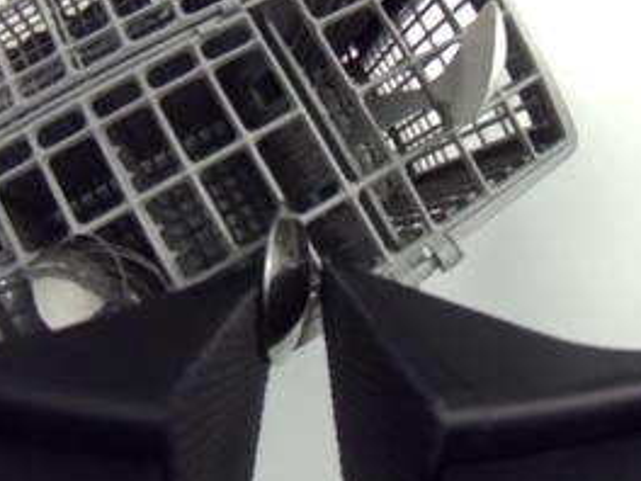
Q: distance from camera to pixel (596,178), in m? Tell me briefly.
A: Pixel (596,178) has a depth from the camera of 0.278 m.
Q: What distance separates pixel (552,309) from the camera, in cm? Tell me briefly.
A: The distance between the lens and pixel (552,309) is 27.0 cm.
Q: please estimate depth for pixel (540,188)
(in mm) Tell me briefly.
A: The z-distance from the camera to pixel (540,188) is 270 mm.
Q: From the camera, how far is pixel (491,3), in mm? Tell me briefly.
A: The camera is separated from pixel (491,3) by 111 mm.
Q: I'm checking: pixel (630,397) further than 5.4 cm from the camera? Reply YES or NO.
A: NO
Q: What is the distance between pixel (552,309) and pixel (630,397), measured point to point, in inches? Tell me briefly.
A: Taking depth into account, pixel (552,309) and pixel (630,397) are 9.8 in apart.
